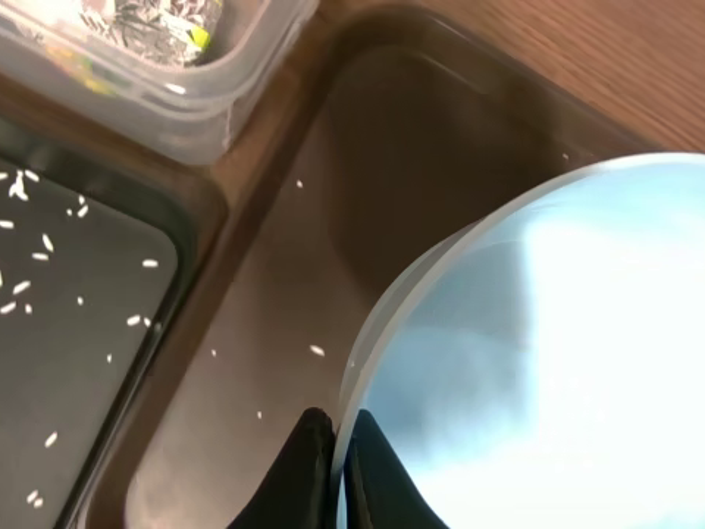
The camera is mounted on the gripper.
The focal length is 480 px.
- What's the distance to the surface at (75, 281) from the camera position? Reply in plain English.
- Somewhere near 0.191 meters.
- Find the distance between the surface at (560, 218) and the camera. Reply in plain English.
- Looks like 0.114 meters.
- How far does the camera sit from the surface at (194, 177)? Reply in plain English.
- The camera is 0.210 meters from the surface at (194, 177).
